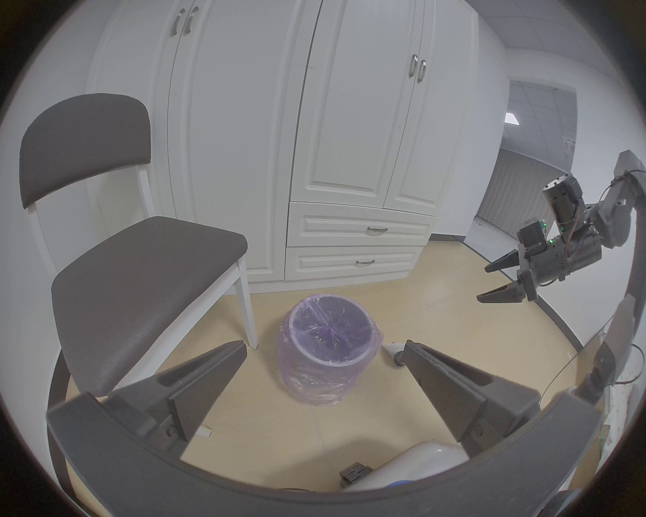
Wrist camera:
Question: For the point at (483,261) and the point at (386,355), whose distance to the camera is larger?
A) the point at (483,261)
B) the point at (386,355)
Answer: A

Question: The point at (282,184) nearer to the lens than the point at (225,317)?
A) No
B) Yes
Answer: B

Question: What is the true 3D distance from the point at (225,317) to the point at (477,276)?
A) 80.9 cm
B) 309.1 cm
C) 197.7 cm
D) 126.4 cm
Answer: C

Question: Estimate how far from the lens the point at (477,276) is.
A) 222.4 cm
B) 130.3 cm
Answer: B

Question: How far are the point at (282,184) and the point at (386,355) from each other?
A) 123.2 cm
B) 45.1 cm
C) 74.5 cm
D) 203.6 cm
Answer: C

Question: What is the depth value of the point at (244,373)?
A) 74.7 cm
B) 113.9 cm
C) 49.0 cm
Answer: C

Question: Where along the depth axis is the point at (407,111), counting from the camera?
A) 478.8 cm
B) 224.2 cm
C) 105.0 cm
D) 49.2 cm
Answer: D

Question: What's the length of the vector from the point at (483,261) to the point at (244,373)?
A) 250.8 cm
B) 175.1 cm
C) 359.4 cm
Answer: A

